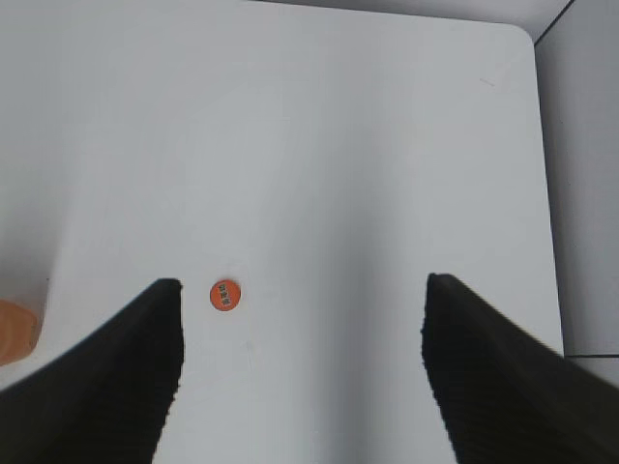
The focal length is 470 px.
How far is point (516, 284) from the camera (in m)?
0.493
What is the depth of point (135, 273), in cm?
47.9
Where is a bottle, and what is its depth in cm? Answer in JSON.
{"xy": [14, 333], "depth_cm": 41.8}
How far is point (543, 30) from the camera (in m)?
0.587
